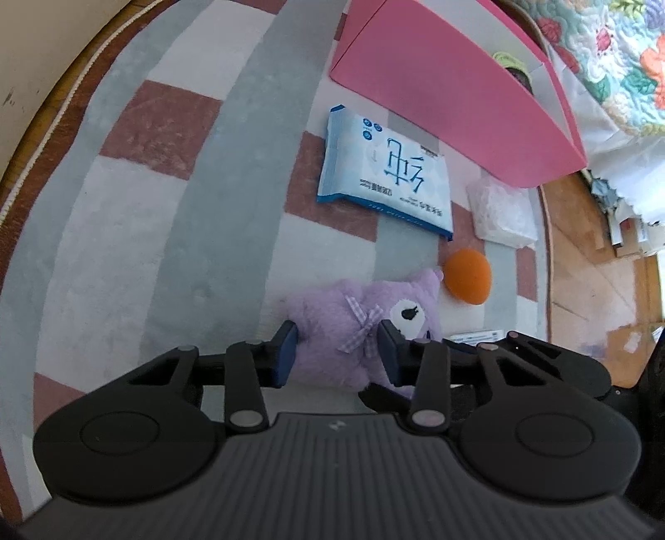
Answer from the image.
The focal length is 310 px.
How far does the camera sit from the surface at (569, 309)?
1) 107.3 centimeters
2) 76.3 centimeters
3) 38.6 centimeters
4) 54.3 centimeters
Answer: 3
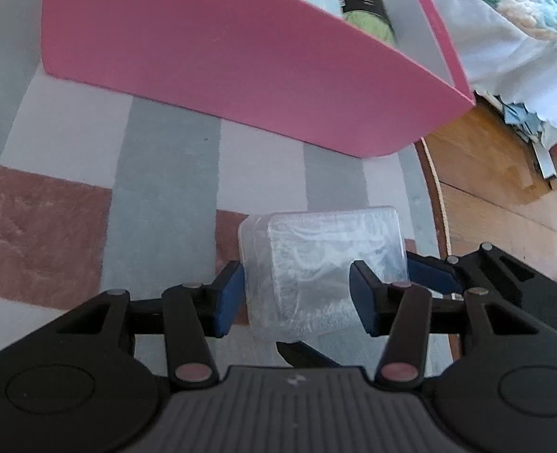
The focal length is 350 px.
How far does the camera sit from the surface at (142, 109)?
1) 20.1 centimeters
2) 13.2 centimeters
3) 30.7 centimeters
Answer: 1
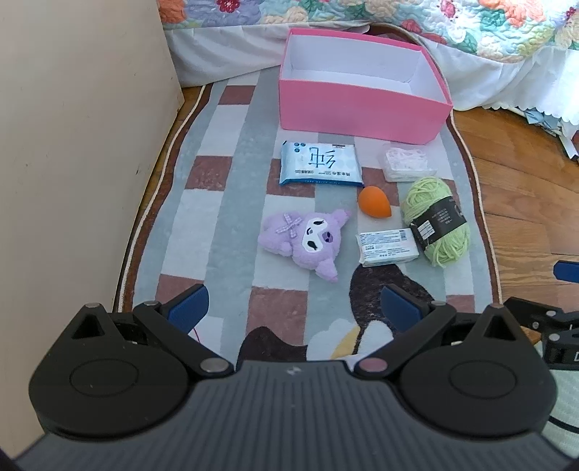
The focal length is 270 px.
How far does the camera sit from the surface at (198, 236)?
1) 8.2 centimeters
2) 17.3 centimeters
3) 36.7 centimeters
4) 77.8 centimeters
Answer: 3
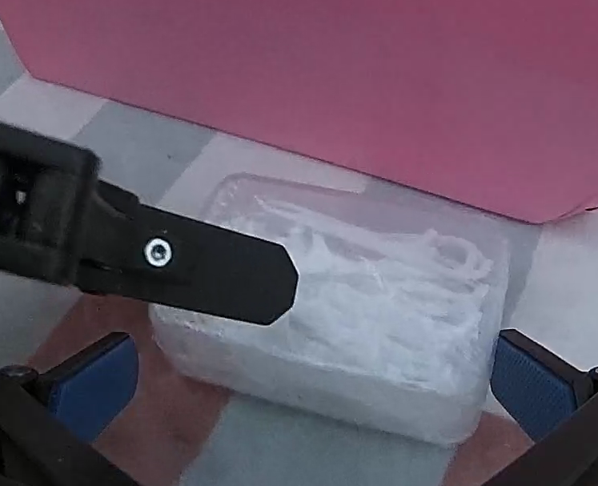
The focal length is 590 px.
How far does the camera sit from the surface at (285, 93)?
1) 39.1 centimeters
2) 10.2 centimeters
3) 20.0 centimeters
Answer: 3
